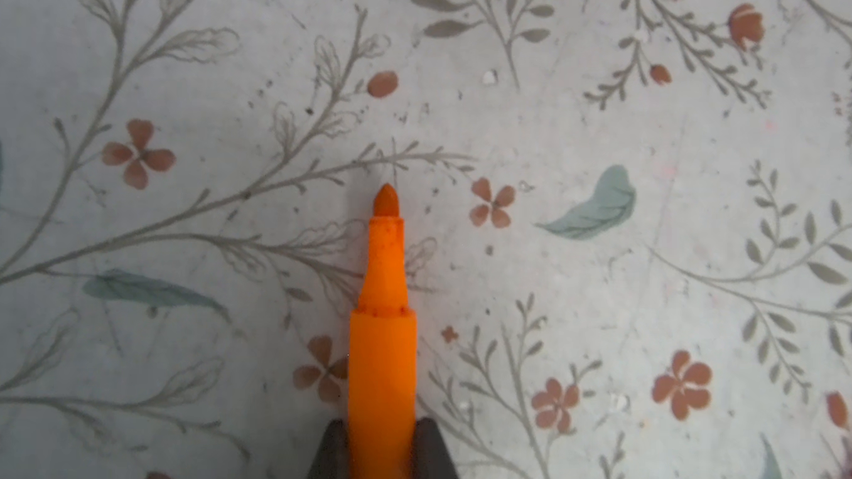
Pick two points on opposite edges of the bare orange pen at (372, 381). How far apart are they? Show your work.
True size ~ 1.4 cm
Edges: (349, 381), (415, 382)
Size in the image = sqrt((415 - 349)**2 + (382 - 381)**2) = 66 px
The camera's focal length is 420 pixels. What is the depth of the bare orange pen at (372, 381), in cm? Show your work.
Depth = focal length * true size / size in the image = 420 * 1.4 / 66 = 8.9 cm
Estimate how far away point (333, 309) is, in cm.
9.9
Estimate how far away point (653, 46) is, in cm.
11.3
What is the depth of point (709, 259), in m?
0.11
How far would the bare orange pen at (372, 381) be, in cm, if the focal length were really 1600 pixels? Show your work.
Depth = focal length * true size / size in the image = 1600 * 1.4 / 66 = 33.9 cm
